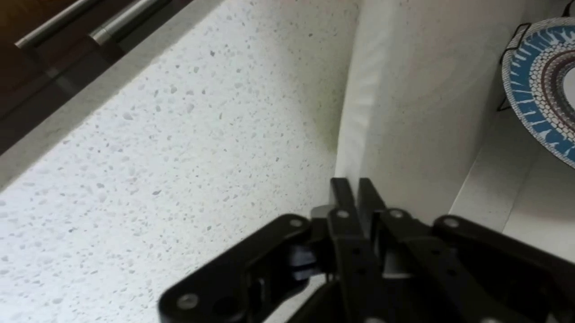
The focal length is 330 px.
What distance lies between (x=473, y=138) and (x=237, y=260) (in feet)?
2.406

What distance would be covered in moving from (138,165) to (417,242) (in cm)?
14.1

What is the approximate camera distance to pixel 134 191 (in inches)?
6.88

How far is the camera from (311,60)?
0.843 feet

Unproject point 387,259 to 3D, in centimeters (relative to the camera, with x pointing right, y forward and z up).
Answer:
(3.7, 12.6, -3.7)

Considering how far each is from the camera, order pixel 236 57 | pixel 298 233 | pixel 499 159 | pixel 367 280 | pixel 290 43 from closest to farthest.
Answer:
pixel 367 280
pixel 298 233
pixel 236 57
pixel 290 43
pixel 499 159

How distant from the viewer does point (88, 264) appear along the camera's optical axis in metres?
0.166

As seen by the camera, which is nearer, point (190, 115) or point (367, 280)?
point (367, 280)

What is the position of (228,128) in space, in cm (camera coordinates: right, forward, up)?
(-4.0, 21.3, 2.2)

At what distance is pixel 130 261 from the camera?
18.3 centimetres

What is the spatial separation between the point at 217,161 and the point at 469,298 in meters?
0.165

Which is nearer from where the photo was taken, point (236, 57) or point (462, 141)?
point (236, 57)

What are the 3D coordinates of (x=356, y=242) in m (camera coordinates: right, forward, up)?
(0.021, 0.101, -0.024)

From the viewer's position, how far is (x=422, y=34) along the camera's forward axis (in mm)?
390

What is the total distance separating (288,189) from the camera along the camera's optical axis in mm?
274

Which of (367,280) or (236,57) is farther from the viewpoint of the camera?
(236,57)

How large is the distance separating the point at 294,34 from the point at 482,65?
521 mm

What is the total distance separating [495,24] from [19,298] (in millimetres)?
744

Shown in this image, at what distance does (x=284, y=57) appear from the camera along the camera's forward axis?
23.5cm

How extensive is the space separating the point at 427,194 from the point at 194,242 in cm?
46.3

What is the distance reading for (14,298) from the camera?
5.73 inches

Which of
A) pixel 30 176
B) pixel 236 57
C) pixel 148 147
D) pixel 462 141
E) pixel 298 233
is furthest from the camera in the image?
pixel 462 141

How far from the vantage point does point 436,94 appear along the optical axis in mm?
479
